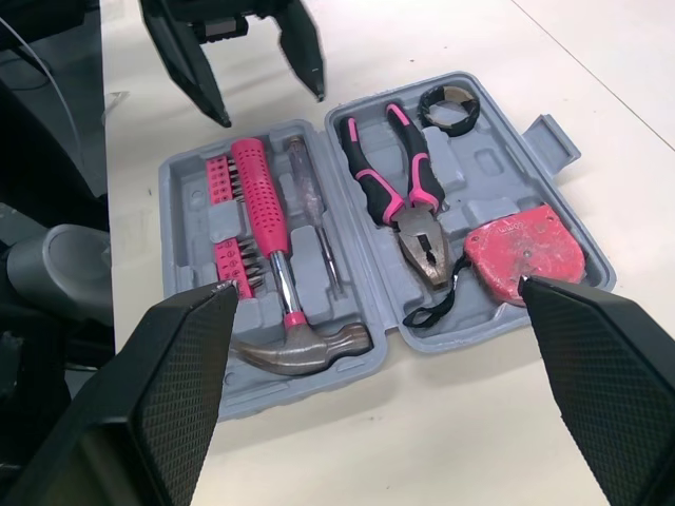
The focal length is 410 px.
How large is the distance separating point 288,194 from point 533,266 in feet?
0.535

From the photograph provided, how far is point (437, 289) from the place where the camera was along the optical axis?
0.237 m

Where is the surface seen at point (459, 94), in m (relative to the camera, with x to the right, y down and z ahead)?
(0.089, -0.121, 0.311)

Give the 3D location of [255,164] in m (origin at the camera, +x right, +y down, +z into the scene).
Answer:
(-0.061, -0.064, 0.296)

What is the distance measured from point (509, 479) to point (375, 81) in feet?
0.992

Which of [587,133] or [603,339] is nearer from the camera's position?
[603,339]

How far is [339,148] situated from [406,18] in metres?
0.191

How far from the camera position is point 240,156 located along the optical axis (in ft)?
0.988

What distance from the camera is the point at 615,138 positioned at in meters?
0.288

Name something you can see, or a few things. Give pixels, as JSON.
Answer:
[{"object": "clear screwdriver", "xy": [317, 228]}]

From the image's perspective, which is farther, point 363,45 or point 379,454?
point 363,45

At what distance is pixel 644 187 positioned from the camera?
0.868 feet

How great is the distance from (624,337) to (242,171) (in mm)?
267

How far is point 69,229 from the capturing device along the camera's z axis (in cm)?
37.9

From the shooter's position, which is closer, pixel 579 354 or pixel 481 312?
pixel 579 354

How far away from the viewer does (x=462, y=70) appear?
346 mm

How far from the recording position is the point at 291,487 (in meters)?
0.203

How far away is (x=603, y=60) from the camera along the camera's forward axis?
331 millimetres
